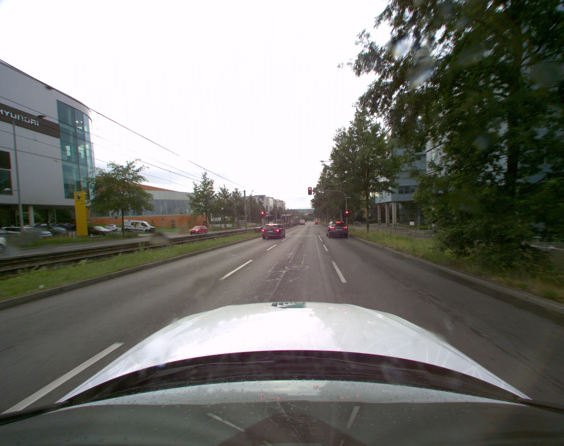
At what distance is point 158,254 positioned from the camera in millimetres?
9229

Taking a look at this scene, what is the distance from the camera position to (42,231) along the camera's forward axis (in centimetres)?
2574

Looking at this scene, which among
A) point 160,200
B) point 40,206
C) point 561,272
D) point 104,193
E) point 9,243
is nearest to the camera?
point 561,272

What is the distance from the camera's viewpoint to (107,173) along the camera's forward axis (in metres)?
27.6

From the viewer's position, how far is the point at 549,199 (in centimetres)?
474

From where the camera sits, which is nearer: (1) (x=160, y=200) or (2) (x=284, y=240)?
(2) (x=284, y=240)

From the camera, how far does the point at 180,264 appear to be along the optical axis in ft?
25.8

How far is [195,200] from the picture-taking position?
5142 centimetres

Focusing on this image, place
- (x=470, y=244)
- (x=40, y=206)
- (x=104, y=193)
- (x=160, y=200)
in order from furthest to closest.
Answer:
(x=160, y=200) > (x=40, y=206) > (x=104, y=193) > (x=470, y=244)

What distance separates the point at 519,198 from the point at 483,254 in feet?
6.21

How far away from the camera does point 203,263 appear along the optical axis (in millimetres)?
7957

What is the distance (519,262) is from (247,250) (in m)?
10.1

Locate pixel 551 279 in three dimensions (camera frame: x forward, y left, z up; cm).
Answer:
(420, -529, -114)

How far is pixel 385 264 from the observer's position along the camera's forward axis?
24.7 ft

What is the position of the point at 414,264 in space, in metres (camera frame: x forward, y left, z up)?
(7.44, -4.54, -1.49)

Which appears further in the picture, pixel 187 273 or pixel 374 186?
pixel 374 186

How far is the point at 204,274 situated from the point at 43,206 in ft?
147

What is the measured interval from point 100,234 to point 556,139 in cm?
3836

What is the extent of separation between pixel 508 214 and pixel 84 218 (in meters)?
42.6

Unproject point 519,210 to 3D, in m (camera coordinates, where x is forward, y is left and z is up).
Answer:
(4.86, -5.38, 0.26)

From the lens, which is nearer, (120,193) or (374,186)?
(374,186)

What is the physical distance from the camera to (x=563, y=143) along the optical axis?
5.20 meters

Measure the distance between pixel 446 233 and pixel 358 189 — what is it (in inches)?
617
